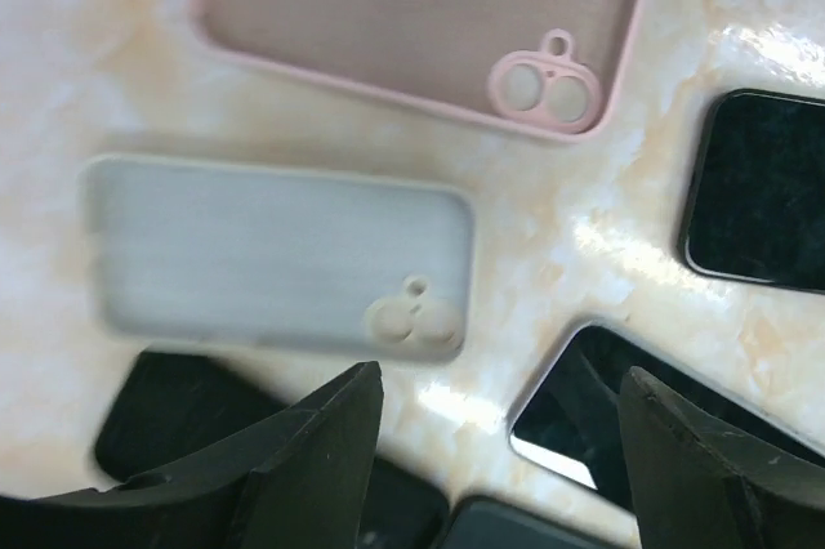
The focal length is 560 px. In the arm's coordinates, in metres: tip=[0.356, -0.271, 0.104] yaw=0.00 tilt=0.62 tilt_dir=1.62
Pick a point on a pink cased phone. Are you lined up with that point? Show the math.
Pink cased phone: pixel (499, 63)
Where the gripper would land if lowered straight down: (503, 305)
Gap right in the image ≈ -0.001 m
Gap up in the image ≈ 0.092 m
Image right, in the arm's axes = (cos(yaw), sin(yaw)) = (cos(0.00), sin(0.00)) = (1.000, 0.000)
Image up, in the arm's axes = (-sin(yaw), cos(yaw)) = (0.000, 1.000)
Move = gap right * image right + gap up * image up = -0.001 * (1.000, 0.000) + 0.092 * (0.000, 1.000) = (-0.001, 0.092) m
Target = tip + move = (0.356, -0.271) + (-0.001, 0.092) = (0.355, -0.179) m
Length of the move = sqrt((-0.001)^2 + 0.092^2) = 0.092 m
Lined up (within 0.02 m)? 0.092 >= 0.02, so no
